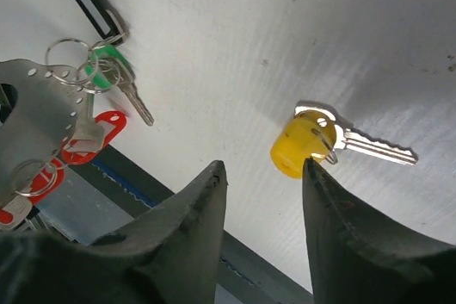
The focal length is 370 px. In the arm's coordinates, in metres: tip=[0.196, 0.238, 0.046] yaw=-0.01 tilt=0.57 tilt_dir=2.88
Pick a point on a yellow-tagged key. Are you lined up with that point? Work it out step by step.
Yellow-tagged key: at (303, 139)
Spot straight below the gripper: (283, 142)
Gap right in the image ≈ 0.008 m
Gap up in the image ≈ 0.004 m
Image right, in the arm's axes = (cos(yaw), sin(yaw)) = (cos(-0.01), sin(-0.01)) = (1.000, -0.010)
Image up, in the arm's axes = (-sin(yaw), cos(yaw)) = (0.010, 1.000)
Move = gap right · image right + gap up · image up = 0.008 · (1.000, -0.010) + 0.004 · (0.010, 1.000) = (0.008, 0.004) m
Goal = tip + move = (0.196, 0.238) + (0.008, 0.004) = (0.204, 0.242) m
Length of the move = √(0.008² + 0.004²) = 0.009 m
Lined up (within 0.02 m)? 0.009 < 0.02, so yes
